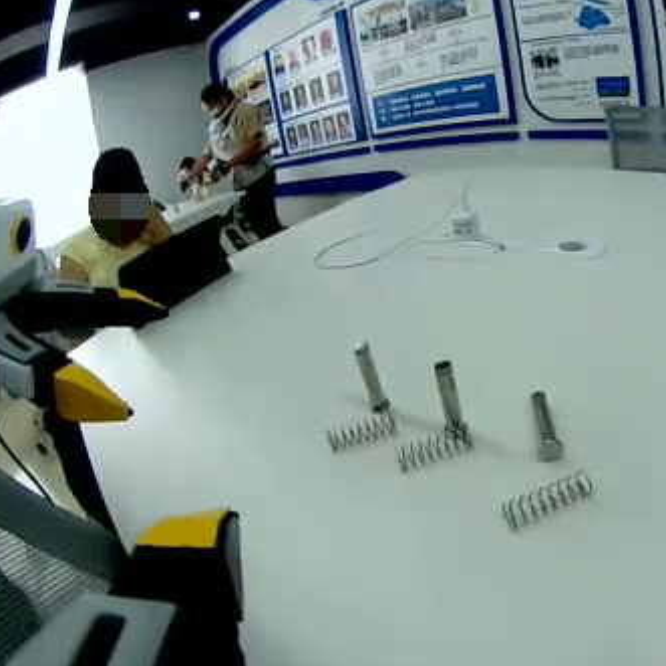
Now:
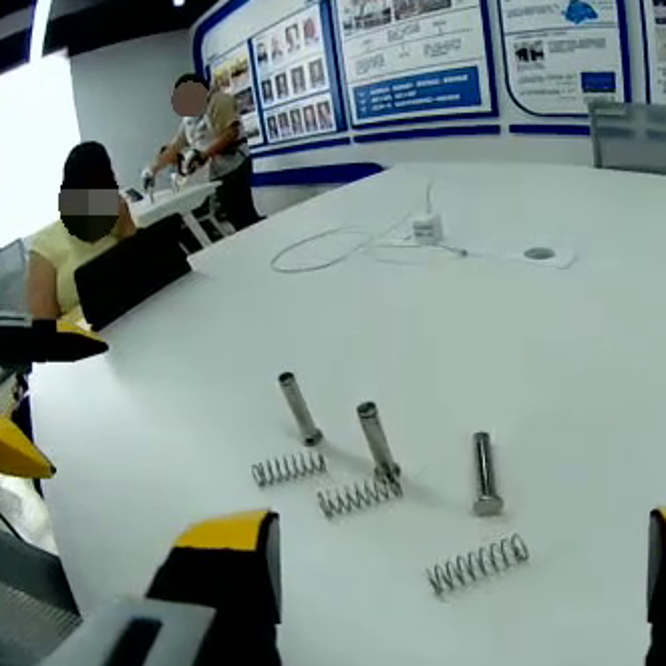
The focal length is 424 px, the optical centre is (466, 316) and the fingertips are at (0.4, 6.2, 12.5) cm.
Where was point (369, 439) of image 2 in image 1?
[442, 397]
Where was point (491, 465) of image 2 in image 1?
[550, 418]
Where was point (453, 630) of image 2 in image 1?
[524, 563]
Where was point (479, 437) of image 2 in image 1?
[536, 396]
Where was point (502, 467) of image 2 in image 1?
[558, 420]
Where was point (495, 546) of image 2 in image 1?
[563, 481]
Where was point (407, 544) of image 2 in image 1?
[479, 488]
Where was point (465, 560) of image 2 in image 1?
[536, 495]
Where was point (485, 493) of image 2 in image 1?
[548, 439]
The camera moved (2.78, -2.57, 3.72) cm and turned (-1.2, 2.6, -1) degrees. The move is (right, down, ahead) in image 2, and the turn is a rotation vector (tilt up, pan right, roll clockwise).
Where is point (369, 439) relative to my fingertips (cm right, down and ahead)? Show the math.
In image 1: (442, 397)
Lens distortion: too large to triangulate
Estimated depth ≈ 23.4 cm
Right of the camera ≈ -5.6 cm
Down from the camera ≈ 7.1 cm
From the fingertips = (right, down, depth) − fingertips = (-5.6, 7.1, 23.4) − (0.4, 6.2, 12.5) = (-6.0, 0.9, 10.9) cm
If I closed now, would that point be between the fingertips? no
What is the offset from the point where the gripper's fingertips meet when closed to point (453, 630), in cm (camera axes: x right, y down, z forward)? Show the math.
In image 1: (524, 563)
Lens distortion: too large to triangulate
Estimated depth ≈ 16.2 cm
Right of the camera ≈ -0.6 cm
Down from the camera ≈ 15.0 cm
From the fingertips = (right, down, depth) − fingertips = (-0.6, 15.0, 16.2) − (0.4, 6.2, 12.5) = (-1.0, 8.8, 3.7) cm
If I closed now, would that point be between the fingertips? no
